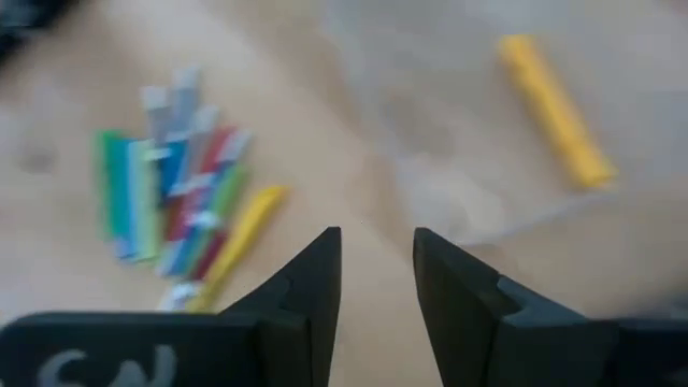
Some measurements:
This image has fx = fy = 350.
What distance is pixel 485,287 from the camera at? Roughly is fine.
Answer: 3 inches.
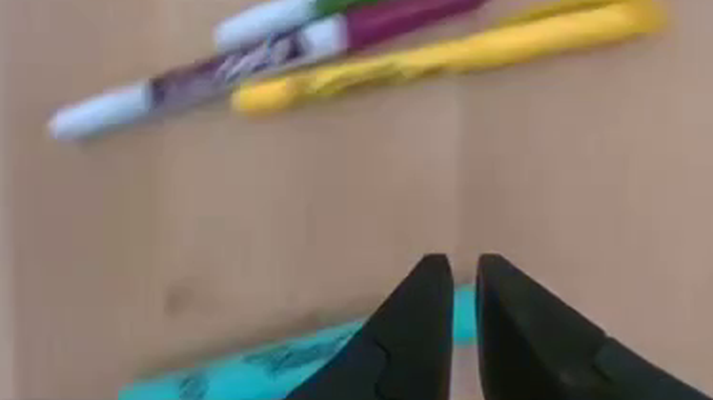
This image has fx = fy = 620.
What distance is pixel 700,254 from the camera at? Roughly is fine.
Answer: 8 inches.
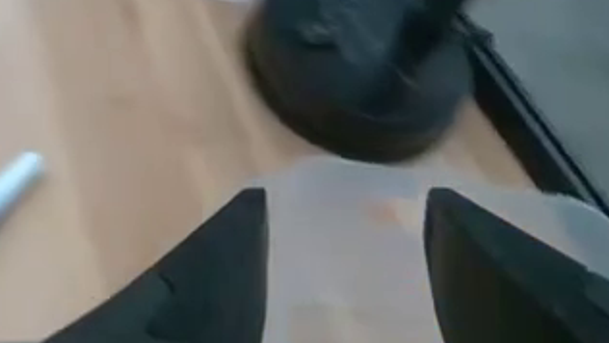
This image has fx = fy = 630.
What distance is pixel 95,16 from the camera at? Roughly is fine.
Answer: 12 inches.
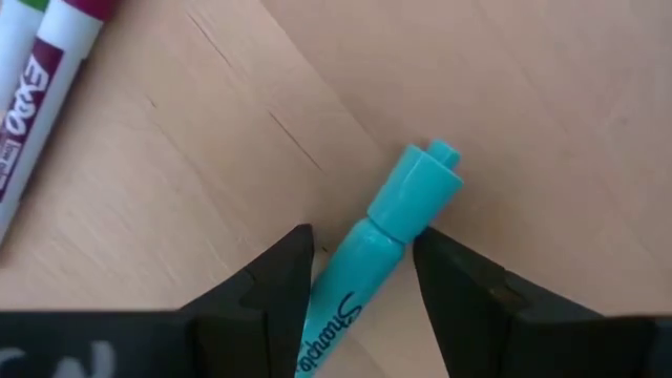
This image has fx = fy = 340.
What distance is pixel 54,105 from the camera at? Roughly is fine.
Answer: 3 inches.
